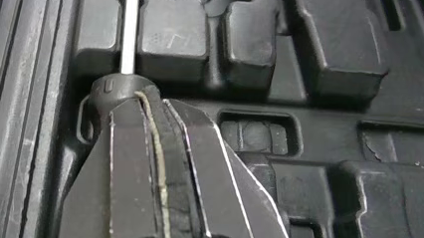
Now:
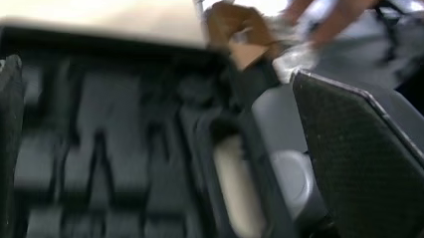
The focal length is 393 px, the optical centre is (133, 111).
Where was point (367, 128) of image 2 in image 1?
on the gripper
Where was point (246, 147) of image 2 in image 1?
out of view
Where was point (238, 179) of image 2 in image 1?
out of view
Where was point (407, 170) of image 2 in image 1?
on the gripper
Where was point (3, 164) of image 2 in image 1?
on the gripper
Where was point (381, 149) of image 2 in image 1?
on the gripper
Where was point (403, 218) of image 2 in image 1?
on the gripper
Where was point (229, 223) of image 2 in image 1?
out of view
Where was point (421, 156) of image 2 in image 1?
on the gripper
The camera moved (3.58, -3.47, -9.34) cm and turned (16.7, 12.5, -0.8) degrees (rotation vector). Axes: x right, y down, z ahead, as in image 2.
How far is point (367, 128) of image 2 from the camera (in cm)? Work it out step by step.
Same point in image 1: it moves with the camera, so can't triangulate
Depth ≈ 6.9 cm
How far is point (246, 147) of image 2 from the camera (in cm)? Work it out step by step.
Same point in image 1: out of view, so can't triangulate
Depth ≈ 27.4 cm
